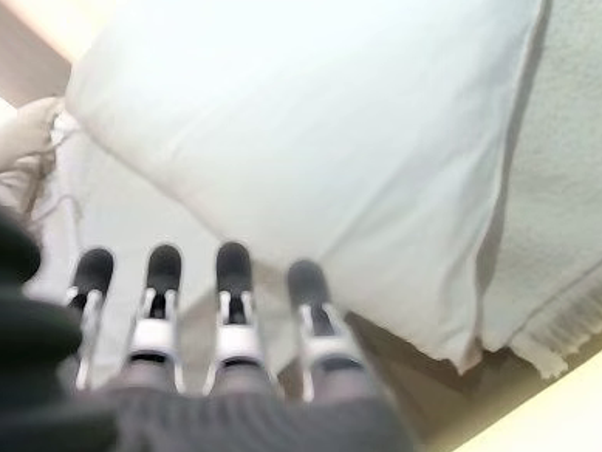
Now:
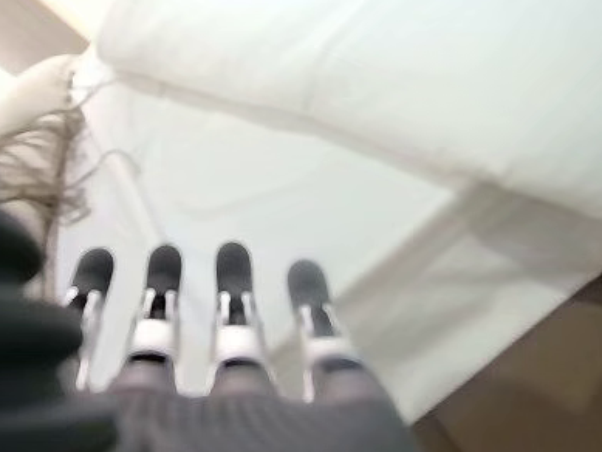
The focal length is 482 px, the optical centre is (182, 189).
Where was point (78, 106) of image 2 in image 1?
[54, 147]
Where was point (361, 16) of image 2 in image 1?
[204, 131]
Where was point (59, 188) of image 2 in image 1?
[24, 223]
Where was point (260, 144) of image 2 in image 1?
[157, 208]
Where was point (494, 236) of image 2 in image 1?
[279, 292]
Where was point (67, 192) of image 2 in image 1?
[30, 227]
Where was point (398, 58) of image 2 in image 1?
[217, 166]
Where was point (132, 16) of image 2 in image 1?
[85, 89]
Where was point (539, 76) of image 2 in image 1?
[278, 194]
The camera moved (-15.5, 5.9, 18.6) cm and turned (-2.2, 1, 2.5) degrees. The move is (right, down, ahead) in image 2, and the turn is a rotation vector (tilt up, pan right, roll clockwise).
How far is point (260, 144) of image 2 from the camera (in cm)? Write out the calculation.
Same point in image 1: (157, 208)
Lens distortion: small
With the camera's turn undone = (157, 208) rotated by (2.2, -1, -2.5) degrees = (149, 191)
Shift in x = 149 - 260 = -111 px
Pixels from centre = 149 - 182 = -33 px
Depth = (focal length * move right - pixels from centre * move ahead) / shift = (482 * (-15.5) - (-33) * 18.6) / (-111) = (-7471 - (-613.8)) / (-111) = -6857.2 / (-111) = 61.8 cm
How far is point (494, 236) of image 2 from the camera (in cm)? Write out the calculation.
Same point in image 1: (279, 292)
Lens distortion: too large to triangulate
Depth by eye ≈ 43.2 cm
